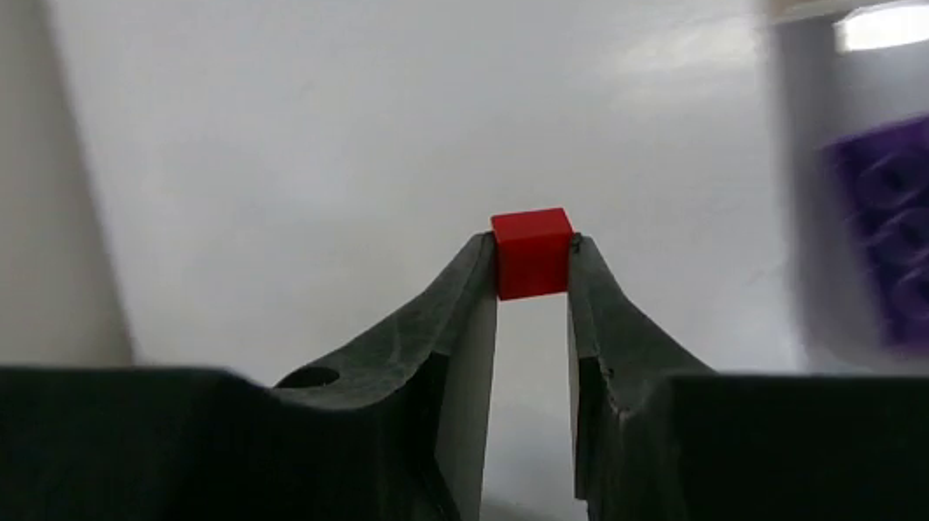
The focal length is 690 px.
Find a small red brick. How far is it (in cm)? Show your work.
Position in the image: (534, 240)
Edges: (531, 212), (537, 294)
Apparent span = sqrt((537 - 531)^2 + (294 - 212)^2) = 82 px
Physical span: about 1.7 cm
Depth = focal length * physical span / apparent span = 690 * 1.7 / 82 = 14.3 cm
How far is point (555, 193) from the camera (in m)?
0.306
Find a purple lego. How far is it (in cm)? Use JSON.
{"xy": [907, 221], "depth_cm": 18.8}
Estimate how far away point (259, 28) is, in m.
0.449
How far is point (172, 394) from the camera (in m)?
0.034
